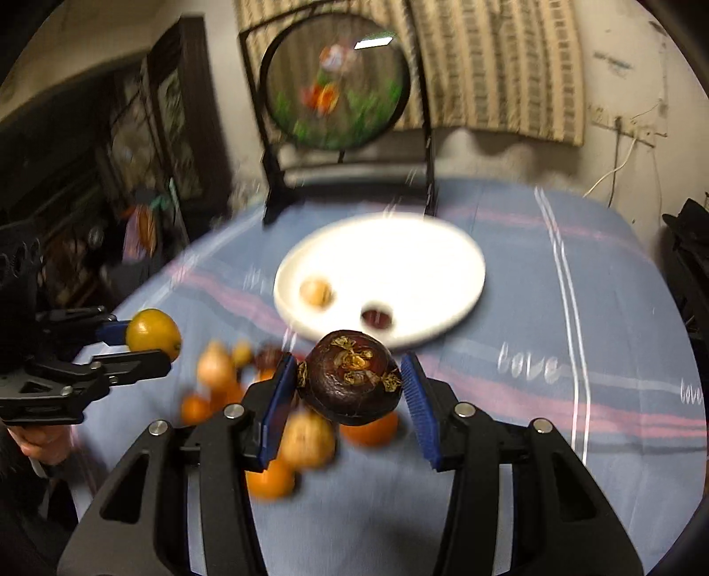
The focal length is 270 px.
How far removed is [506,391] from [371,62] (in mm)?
502

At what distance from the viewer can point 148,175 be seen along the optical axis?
5.320 feet

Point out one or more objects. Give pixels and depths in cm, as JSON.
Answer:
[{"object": "dark purple mangosteen", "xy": [350, 382], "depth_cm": 10.9}, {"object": "blue striped tablecloth", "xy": [554, 310], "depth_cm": 24.4}]

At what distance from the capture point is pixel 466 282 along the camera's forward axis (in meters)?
0.293

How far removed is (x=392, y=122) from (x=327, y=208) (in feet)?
0.747

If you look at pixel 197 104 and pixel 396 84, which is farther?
pixel 197 104

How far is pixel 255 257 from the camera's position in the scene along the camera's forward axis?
0.453m

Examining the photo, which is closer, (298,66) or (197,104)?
(298,66)

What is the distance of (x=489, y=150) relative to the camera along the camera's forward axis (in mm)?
858

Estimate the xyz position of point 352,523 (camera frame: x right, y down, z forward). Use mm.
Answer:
(1, 167, 140)

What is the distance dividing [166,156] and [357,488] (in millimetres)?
2091

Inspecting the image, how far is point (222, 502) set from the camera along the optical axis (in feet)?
0.137

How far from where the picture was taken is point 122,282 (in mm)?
1412

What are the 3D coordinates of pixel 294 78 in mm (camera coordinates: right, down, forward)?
(-106, -400, 396)

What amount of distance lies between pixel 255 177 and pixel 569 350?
1665mm

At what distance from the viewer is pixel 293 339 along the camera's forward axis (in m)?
0.295

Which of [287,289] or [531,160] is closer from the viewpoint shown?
[287,289]

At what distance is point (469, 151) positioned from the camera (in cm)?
90.0
